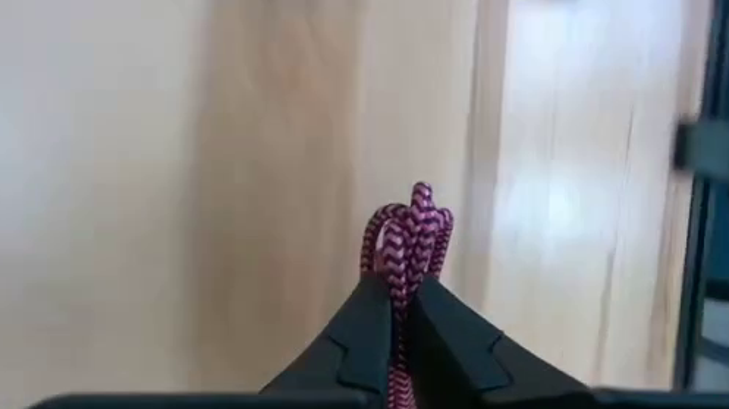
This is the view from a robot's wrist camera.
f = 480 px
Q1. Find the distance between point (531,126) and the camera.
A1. 19.0 cm.

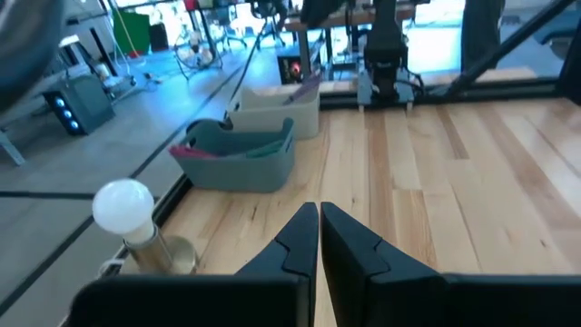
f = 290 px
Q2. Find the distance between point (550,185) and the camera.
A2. 42.2 cm.

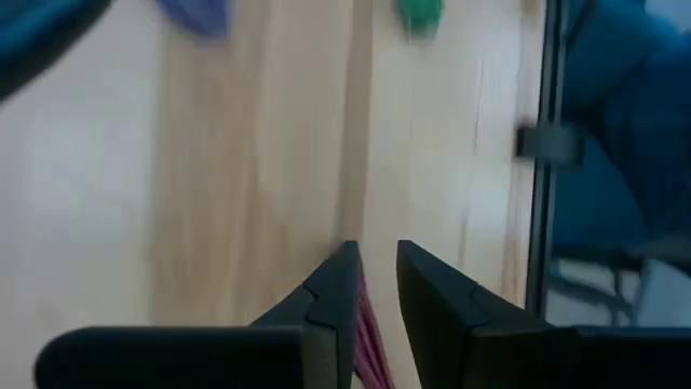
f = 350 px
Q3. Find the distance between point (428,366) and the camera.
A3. 7.8 cm.

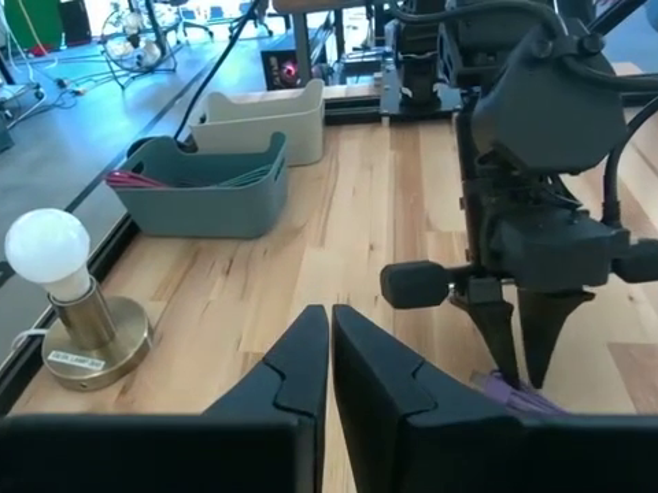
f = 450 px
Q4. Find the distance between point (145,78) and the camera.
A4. 396.4 cm.

